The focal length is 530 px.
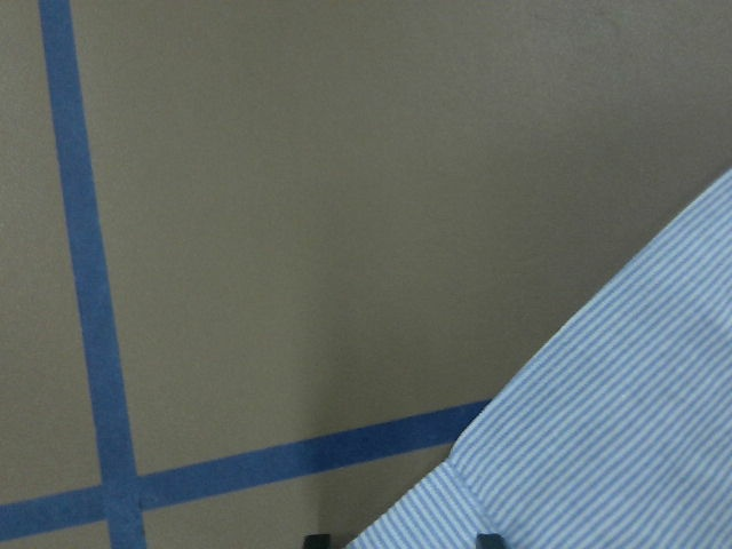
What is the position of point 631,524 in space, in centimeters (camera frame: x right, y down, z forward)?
(7.6, 7.0, 15.1)

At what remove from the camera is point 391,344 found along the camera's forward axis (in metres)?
0.166

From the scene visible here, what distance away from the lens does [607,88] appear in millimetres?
182

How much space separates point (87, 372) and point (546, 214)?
0.499 ft

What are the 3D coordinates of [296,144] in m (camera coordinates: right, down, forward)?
(-0.023, -0.044, 0.174)

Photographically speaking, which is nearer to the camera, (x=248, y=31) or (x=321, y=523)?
(x=321, y=523)

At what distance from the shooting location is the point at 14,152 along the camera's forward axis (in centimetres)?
17.0

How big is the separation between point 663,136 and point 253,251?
0.143 meters

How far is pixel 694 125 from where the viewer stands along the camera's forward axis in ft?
0.595

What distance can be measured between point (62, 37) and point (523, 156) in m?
0.159

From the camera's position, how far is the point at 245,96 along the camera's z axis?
0.176 m

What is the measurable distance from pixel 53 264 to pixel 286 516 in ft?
0.345

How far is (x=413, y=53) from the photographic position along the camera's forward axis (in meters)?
0.181

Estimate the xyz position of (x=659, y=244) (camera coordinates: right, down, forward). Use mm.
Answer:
(96, -11, 174)

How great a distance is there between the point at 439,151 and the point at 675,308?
90 mm

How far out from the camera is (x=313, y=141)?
17.5 centimetres

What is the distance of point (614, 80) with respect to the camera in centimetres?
18.2

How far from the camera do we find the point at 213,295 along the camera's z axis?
0.544 ft
